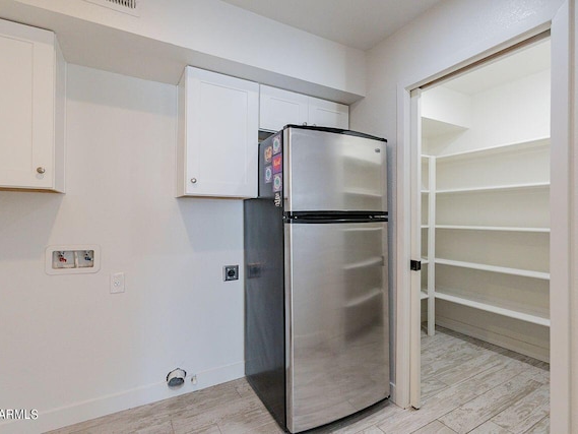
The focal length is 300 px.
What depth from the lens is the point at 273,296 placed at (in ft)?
5.89

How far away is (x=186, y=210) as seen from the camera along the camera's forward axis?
208cm

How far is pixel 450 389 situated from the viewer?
7.05ft

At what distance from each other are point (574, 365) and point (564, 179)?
30.1 inches

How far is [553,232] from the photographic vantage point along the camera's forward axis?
125 cm

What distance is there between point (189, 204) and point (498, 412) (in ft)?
8.10

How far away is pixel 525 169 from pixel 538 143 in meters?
0.32

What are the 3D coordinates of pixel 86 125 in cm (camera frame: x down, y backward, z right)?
(-56, -182, -124)

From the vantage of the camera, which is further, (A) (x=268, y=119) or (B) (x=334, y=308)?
(A) (x=268, y=119)

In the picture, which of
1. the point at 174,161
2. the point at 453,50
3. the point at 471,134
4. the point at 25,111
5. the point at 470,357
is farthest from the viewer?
the point at 471,134

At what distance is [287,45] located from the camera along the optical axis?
194 centimetres

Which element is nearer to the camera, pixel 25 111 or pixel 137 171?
pixel 25 111

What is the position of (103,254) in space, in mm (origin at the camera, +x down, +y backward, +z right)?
(235, -1847, -1159)

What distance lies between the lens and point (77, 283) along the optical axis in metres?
1.78

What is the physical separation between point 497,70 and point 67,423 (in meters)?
4.18

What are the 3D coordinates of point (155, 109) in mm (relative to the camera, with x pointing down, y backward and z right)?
(-727, -1999, -899)

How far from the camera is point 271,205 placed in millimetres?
1803

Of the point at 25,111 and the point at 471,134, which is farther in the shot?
the point at 471,134

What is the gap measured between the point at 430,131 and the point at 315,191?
2.40 metres

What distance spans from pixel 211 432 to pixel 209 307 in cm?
75

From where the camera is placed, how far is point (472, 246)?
3.18 m

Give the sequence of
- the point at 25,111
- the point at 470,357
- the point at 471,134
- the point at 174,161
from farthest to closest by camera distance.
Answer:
the point at 471,134 → the point at 470,357 → the point at 174,161 → the point at 25,111

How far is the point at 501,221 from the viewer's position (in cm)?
293
